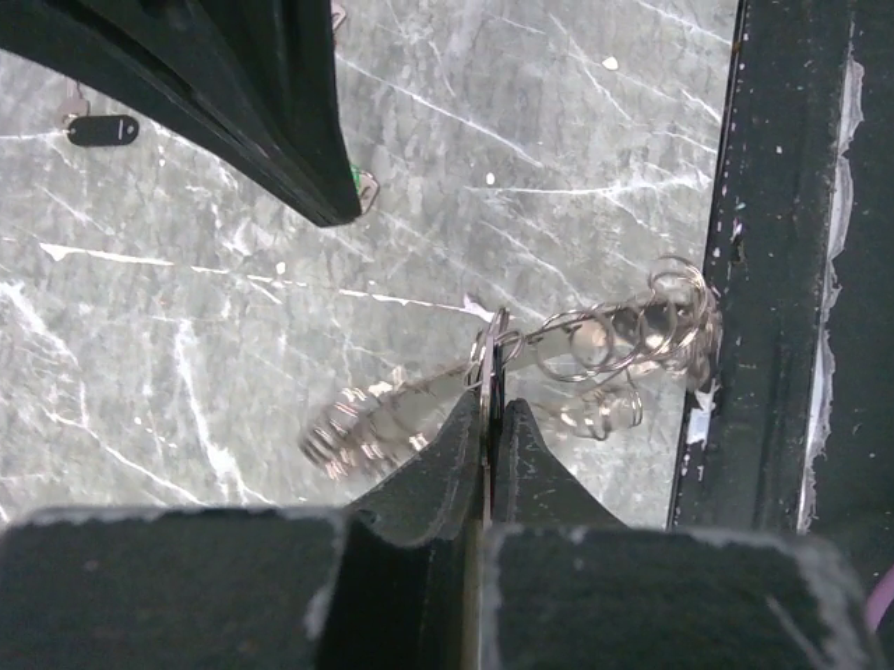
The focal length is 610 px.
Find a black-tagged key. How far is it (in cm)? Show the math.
Pixel: (92, 131)
Edges: (67, 132), (140, 129)
Size in pixels = sqrt((140 - 67)^2 + (132 - 129)^2) = 73 px
True size: about 5.2 cm
Distance = focal length * true size / size in pixels = 610 * 5.2 / 73 = 43.5 cm
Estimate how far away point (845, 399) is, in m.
0.318
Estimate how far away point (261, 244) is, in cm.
38.4
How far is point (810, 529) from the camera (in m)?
0.307
